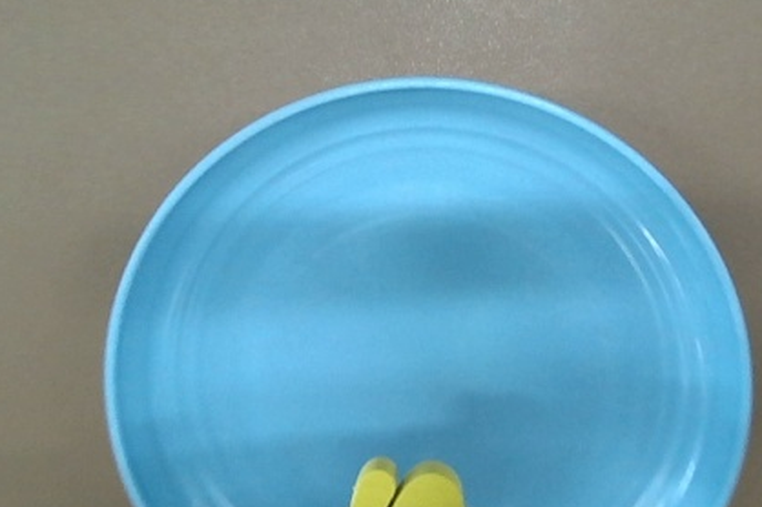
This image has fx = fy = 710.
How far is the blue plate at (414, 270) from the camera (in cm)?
21.1
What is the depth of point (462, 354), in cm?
22.9
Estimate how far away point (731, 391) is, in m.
0.214
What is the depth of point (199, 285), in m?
0.219
